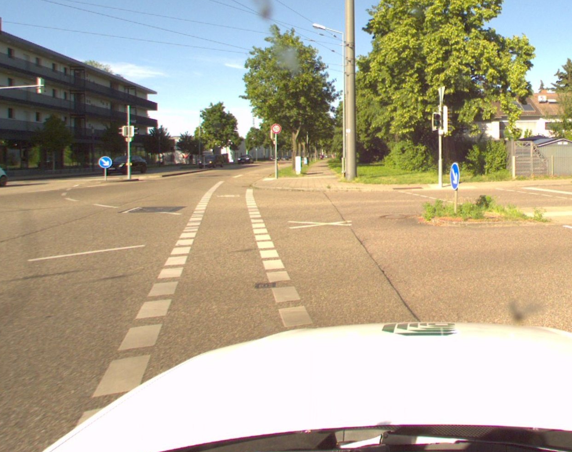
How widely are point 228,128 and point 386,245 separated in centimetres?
7809

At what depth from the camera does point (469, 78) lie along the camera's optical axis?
18.3 metres

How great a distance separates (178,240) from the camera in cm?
879

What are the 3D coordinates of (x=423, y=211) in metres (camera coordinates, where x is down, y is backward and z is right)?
(-0.29, -10.26, 3.26)

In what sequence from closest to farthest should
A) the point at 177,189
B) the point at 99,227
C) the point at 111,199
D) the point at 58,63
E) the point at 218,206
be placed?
the point at 99,227, the point at 218,206, the point at 111,199, the point at 177,189, the point at 58,63

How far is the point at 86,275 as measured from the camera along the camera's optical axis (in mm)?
6606

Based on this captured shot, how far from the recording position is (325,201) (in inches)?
565

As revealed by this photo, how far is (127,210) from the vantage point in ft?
44.6

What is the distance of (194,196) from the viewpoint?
57.7 ft

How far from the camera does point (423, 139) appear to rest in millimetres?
29006

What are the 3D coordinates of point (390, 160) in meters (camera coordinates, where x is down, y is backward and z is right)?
(-5.64, -39.12, 9.42)

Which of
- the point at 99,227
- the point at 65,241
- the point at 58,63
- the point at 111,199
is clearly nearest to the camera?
the point at 65,241

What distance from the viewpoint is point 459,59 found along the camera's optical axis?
17931mm

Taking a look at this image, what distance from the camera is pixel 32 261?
7.61 metres

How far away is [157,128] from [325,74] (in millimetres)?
38670

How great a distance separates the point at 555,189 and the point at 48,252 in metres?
15.0

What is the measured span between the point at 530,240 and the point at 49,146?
46.2 m

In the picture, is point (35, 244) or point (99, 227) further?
point (99, 227)

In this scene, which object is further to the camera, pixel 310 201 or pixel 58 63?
pixel 58 63

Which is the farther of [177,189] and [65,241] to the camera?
[177,189]

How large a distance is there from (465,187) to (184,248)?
41.6 feet

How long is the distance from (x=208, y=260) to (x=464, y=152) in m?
22.0

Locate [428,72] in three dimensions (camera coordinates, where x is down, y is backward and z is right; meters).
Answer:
(-6.95, -19.12, 6.51)
